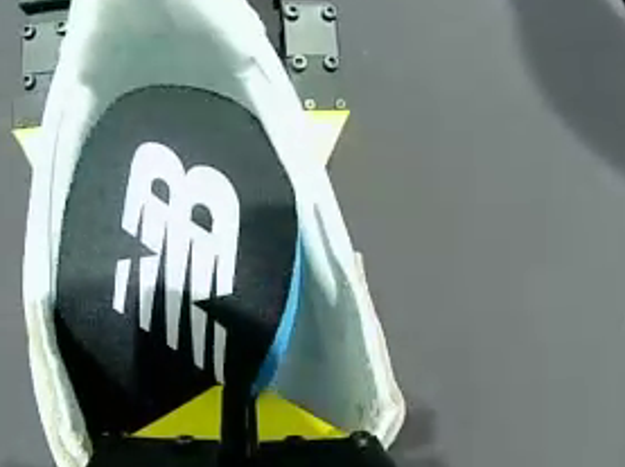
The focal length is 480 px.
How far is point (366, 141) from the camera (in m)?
0.22
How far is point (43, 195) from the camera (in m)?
0.11
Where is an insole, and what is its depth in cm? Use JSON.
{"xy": [179, 219], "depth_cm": 11.5}
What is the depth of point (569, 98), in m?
0.24
